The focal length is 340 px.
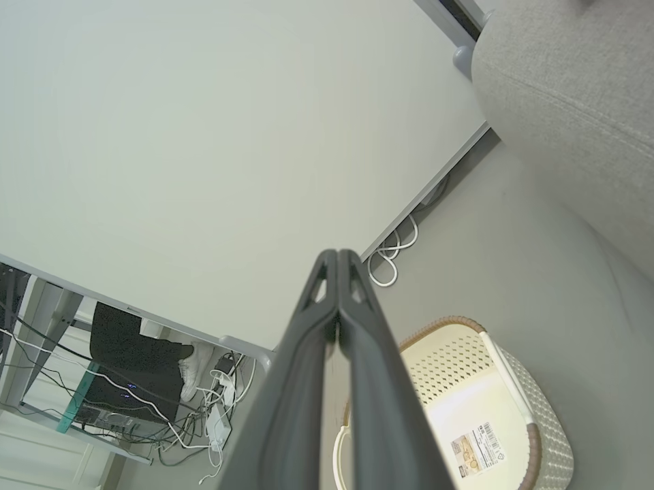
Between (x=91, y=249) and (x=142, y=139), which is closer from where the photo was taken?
(x=142, y=139)

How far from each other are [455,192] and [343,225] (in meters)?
0.290

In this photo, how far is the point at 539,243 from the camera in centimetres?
57.3

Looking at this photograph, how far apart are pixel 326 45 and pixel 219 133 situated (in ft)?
0.889

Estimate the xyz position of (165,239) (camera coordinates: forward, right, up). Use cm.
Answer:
(80.2, -38.5, 1.4)

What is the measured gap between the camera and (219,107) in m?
0.651

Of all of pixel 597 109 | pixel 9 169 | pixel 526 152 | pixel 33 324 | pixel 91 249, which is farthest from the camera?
pixel 33 324

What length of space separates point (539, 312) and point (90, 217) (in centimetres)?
91.6

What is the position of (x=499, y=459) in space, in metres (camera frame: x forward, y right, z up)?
(0.457, 0.245, -0.308)

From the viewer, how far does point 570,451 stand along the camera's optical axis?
15.31 inches

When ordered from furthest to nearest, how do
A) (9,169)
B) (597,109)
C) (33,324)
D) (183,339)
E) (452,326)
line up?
(183,339)
(33,324)
(9,169)
(452,326)
(597,109)

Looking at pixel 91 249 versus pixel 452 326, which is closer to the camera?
pixel 452 326

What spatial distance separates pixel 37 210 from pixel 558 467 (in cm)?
101.3

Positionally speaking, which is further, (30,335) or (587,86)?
(30,335)

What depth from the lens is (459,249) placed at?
2.370 feet

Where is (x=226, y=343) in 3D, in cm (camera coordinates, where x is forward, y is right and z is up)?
(101.8, -30.4, -29.7)

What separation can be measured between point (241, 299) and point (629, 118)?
887 mm

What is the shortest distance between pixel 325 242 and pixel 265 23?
48.4 cm

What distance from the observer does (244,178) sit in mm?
738

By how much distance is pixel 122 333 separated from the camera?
160.0 centimetres

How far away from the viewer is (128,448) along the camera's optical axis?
6.318 feet

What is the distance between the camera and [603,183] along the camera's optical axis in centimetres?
22.5

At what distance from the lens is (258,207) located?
78.2 cm
